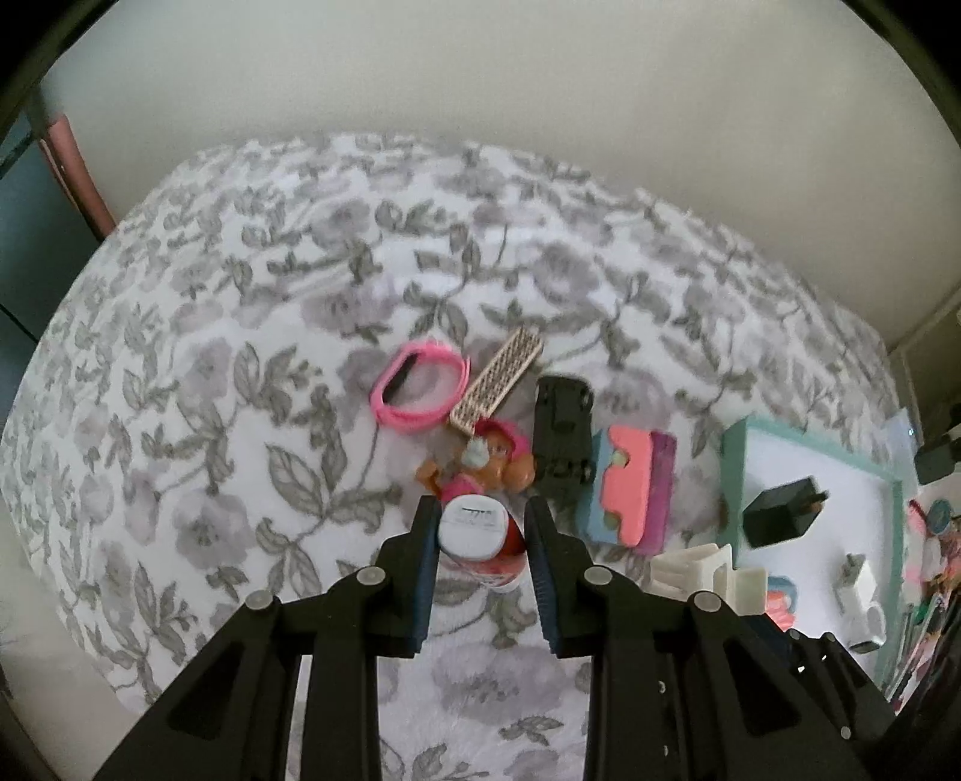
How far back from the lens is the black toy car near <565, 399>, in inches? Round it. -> 8
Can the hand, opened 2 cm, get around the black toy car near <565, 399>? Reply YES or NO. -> NO
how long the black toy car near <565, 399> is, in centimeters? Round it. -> 7
